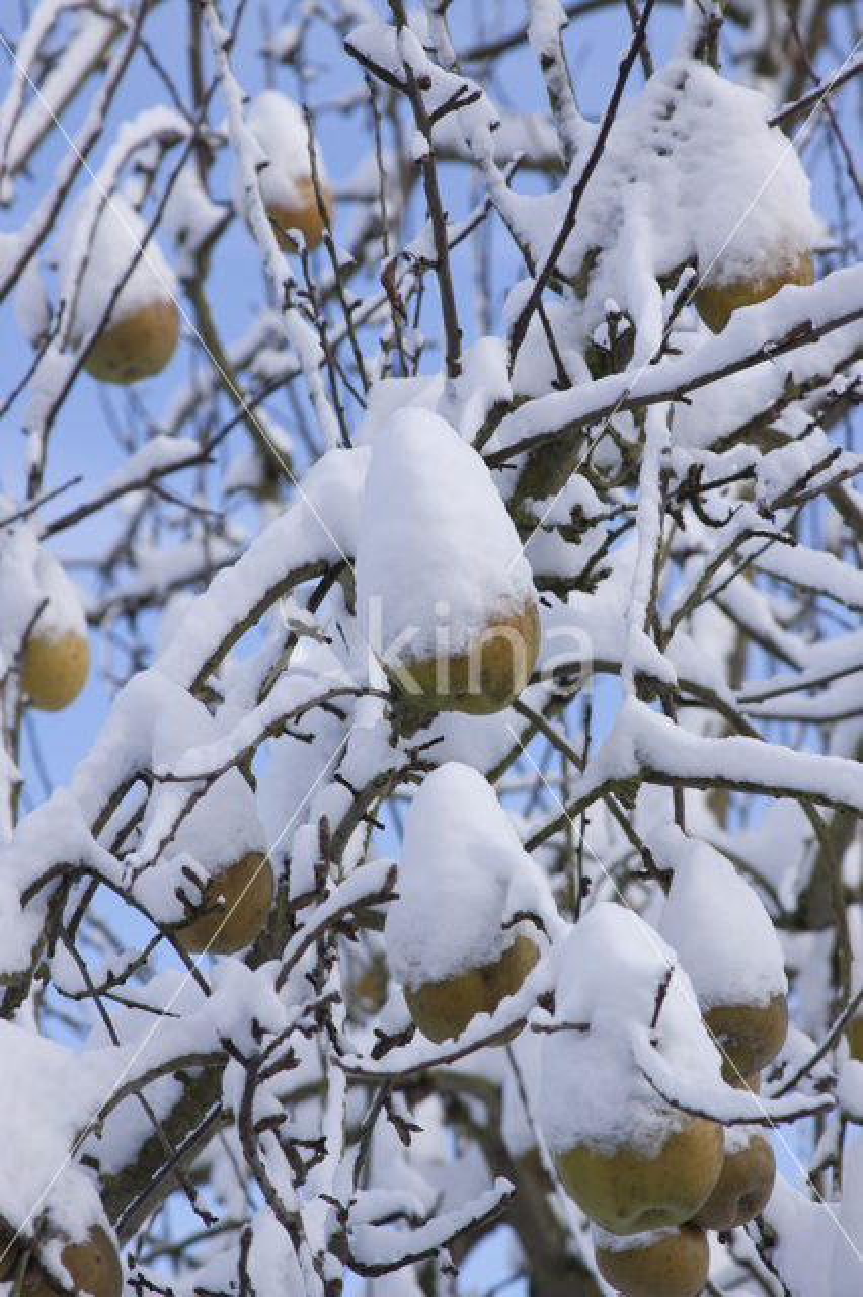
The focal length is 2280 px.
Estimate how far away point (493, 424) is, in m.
1.28
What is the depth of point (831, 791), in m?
1.10
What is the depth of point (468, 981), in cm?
109.8
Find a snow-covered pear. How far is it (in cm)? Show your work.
Pixel: (614, 1089)
Endpoints: (606, 902), (643, 1231)
Apparent size = √((643 − 606)² + (1231 − 902)²) = 331 px
Physical size ≈ 14.4 cm
Distance from the camera = focal length × physical size / apparent size = 2280 × 14.4 / 331 = 99.2 cm
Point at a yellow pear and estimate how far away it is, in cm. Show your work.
Pixel: (645, 1178)
Endpoints: (570, 1196), (722, 1160)
Apparent size = √((722 − 570)² + (1196 − 1160)²) = 156 px
Physical size ≈ 7.0 cm
Distance from the camera = focal length × physical size / apparent size = 2280 × 7.0 / 156 = 102.3 cm
